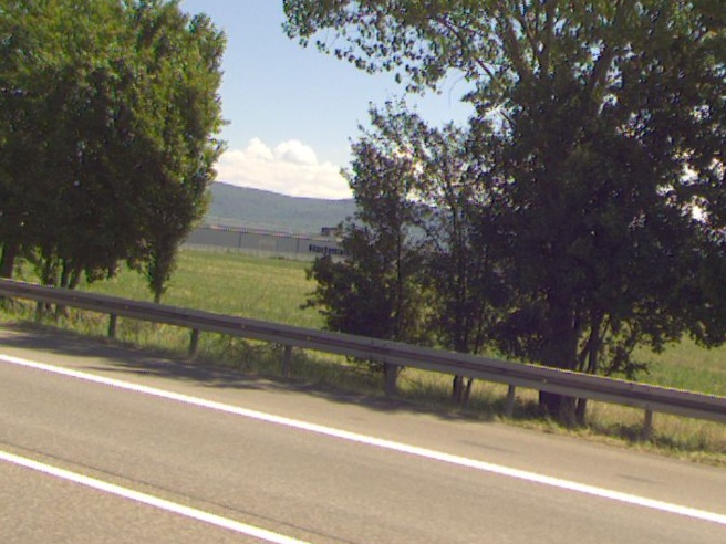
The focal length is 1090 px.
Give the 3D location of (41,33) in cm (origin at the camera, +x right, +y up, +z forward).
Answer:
(-794, 572, 2846)

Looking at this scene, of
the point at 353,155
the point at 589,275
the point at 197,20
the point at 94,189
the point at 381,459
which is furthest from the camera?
the point at 197,20

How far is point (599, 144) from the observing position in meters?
17.9

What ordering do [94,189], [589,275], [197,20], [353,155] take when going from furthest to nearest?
[197,20]
[94,189]
[353,155]
[589,275]

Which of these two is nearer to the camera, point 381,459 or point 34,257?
point 381,459

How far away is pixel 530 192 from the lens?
18.6m

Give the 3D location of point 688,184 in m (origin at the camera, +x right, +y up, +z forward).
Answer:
(5.61, 1.45, 18.29)

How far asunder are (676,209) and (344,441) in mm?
10760

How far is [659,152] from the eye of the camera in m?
18.2

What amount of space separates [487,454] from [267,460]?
9.05 ft

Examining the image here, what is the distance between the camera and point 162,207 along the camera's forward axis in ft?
88.5

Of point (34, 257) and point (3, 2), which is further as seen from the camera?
point (34, 257)

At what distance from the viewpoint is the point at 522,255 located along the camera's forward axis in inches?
723

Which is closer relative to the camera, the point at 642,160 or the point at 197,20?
the point at 642,160

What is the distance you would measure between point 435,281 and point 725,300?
218 inches

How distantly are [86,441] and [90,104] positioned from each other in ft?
63.8

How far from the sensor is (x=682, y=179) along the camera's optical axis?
18312 mm

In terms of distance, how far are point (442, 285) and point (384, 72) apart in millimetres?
4087

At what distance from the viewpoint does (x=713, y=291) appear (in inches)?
660

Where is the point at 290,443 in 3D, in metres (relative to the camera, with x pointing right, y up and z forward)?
(-0.64, -1.51, 10.06)

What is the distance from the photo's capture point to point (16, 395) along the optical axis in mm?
11044

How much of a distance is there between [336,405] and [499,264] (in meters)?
6.79

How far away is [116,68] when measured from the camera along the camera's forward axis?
27.6m
